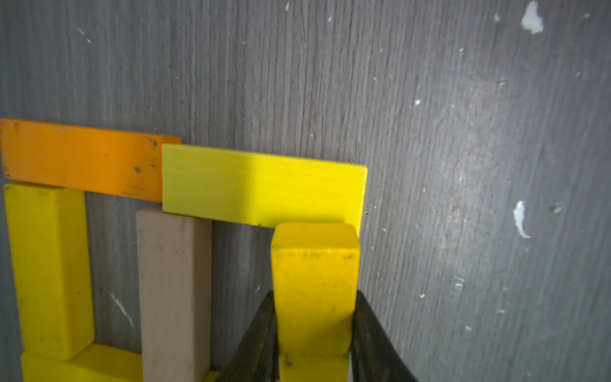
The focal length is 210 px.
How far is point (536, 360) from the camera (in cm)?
9.9
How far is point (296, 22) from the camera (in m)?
0.09
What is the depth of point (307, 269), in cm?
7.2
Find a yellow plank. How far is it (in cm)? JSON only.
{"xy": [264, 188], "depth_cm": 8.9}
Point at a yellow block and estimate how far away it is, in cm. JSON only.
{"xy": [314, 288], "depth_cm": 7.5}
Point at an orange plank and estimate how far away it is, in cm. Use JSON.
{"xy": [79, 159], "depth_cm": 10.0}
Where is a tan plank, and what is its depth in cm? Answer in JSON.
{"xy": [173, 291], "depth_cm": 10.1}
